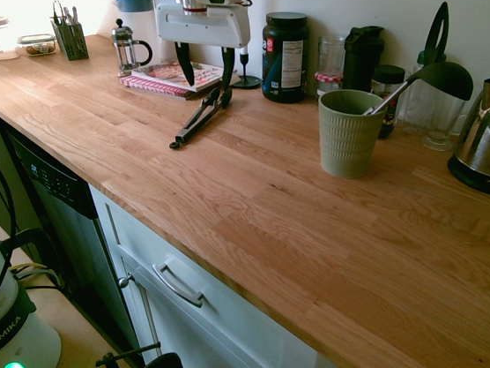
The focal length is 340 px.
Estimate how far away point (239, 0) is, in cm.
62.8
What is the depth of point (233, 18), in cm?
62.4
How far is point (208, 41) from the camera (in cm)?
67.6
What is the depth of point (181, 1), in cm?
63.0
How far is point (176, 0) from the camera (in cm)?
63.9
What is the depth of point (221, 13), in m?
0.63
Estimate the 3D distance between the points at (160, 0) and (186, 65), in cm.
13.3
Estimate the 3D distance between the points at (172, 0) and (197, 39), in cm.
9.0
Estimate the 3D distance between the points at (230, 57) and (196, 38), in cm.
7.7
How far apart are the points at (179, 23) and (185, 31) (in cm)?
1.9
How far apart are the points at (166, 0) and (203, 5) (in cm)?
9.7
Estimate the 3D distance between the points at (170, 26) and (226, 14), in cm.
13.7
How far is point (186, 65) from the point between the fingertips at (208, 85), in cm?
6.1
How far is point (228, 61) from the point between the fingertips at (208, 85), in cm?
8.4
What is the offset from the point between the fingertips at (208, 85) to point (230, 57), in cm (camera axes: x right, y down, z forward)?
5.3, -4.4, -5.6
